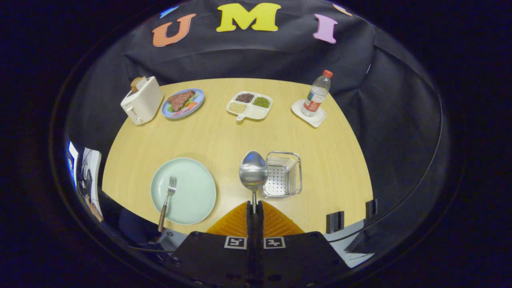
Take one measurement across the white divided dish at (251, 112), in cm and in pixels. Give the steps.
Real size ≈ 17.4 cm
Opposite edges: (226, 106), (271, 106)
Size in pixels = 271 − 226 = 45 px
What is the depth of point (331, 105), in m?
0.542
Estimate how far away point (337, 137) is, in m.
0.426
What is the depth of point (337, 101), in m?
0.912
